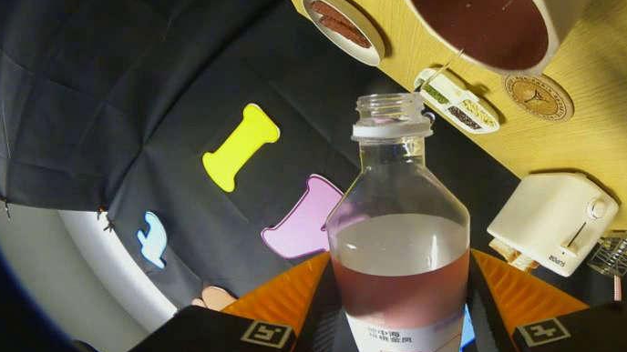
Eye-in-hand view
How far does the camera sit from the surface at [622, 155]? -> The surface at [622, 155] is at a depth of 8 inches.
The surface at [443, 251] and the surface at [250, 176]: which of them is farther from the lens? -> Of the surface at [443, 251] and the surface at [250, 176], the more distant from the viewpoint is the surface at [250, 176].
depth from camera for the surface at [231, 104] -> The z-distance from the camera to the surface at [231, 104] is 37 inches.
